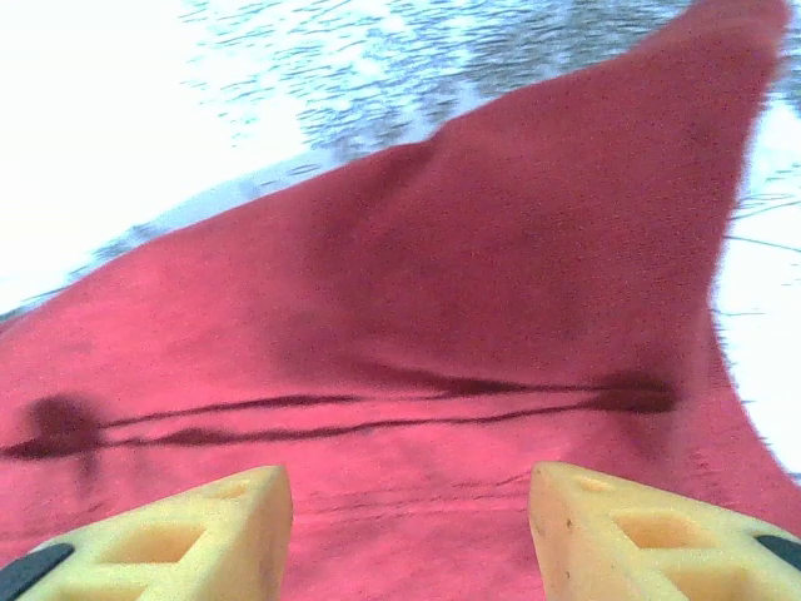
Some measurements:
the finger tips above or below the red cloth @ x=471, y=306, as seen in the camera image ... below
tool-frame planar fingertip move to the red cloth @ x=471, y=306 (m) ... right by 0.017 and up by 0.016
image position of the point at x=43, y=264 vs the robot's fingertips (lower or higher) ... higher
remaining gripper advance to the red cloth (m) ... 0.047
